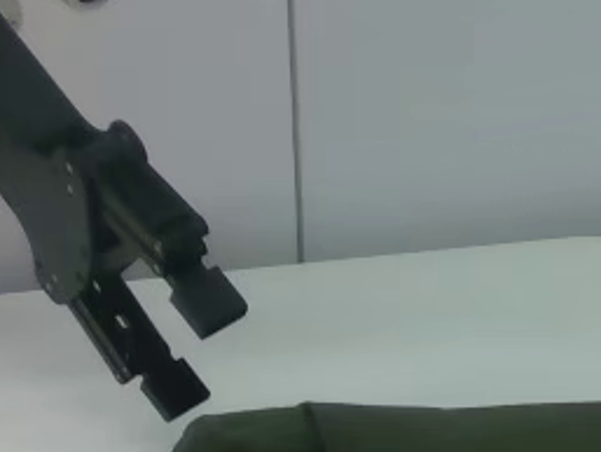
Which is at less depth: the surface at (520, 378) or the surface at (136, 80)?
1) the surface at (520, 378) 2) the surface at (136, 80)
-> 1
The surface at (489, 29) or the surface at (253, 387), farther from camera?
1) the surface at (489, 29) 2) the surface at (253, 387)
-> 1
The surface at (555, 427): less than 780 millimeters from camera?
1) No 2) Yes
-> 2
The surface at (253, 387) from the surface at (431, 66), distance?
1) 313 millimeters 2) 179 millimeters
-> 1
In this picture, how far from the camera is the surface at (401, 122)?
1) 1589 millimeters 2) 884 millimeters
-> 2
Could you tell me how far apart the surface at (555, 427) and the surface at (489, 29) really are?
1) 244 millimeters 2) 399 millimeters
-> 2
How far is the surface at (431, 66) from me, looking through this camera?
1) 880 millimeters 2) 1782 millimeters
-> 1
